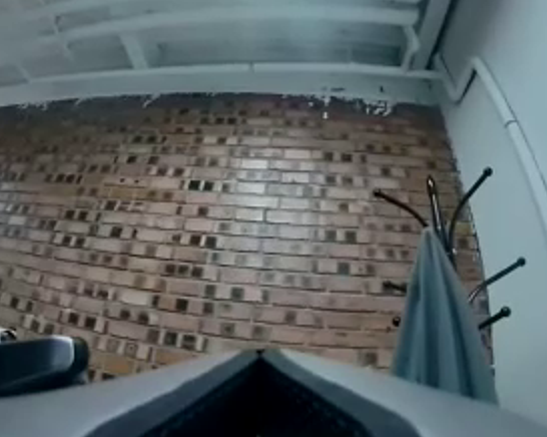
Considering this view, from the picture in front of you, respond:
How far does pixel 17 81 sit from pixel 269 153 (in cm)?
235.8

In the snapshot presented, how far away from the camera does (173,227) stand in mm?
1172

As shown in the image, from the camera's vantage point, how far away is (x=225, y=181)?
1.267 m

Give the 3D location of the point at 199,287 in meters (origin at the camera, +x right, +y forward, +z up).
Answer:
(-0.266, 1.061, -0.251)

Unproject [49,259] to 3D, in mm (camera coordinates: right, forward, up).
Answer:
(-965, 1116, -188)

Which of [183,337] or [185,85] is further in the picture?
[185,85]

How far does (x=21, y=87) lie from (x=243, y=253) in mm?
2505

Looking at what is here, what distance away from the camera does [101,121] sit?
1484 millimetres

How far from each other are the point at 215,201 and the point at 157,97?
0.802 metres

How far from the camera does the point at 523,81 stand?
0.797 metres

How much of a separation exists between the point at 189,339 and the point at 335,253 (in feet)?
1.973

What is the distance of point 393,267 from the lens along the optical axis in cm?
107.5

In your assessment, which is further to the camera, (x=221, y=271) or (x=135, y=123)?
(x=135, y=123)

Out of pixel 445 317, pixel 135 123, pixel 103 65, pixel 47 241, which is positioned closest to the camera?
pixel 445 317

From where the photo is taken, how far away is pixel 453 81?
4.136ft

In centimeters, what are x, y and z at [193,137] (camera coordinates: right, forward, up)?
(-38.4, 139.0, 39.0)

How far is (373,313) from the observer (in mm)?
1003

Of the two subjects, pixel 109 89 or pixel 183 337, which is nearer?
pixel 183 337

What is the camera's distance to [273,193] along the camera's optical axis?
123.1cm

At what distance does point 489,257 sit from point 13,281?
1.977 meters

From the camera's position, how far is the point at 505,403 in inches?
32.16

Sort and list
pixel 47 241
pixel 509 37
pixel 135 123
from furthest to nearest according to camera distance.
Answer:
pixel 135 123 → pixel 47 241 → pixel 509 37

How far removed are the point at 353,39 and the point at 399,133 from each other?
740mm
